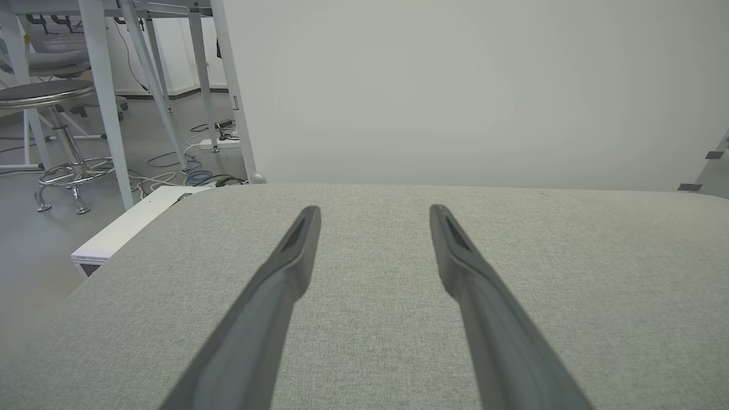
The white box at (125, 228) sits 69.2 centimetres from the camera.
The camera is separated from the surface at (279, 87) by 65.2 centimetres.
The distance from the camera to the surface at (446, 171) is 72.8 centimetres.
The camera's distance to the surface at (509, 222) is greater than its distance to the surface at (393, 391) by 17.9 centimetres.
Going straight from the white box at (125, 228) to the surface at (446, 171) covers 84.7 centimetres.
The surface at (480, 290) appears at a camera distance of 7.0 centimetres.
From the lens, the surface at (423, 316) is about 25.7 centimetres away.
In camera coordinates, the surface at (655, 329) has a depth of 24.2 centimetres.
